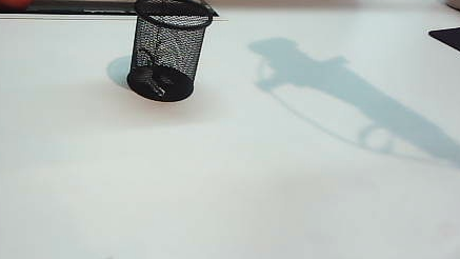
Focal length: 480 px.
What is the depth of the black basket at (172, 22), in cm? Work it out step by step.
Real size ~ 7.6 cm
Edge pixels: (134, 45), (199, 51)
Apparent size = sqrt((199 - 134)**2 + (51 - 45)**2) = 65 px
Distance from the camera = focal length * real size / apparent size = 480 * 7.6 / 65 = 56.1 cm
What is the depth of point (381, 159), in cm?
52.3
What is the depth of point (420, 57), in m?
0.79
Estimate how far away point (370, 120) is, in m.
0.59
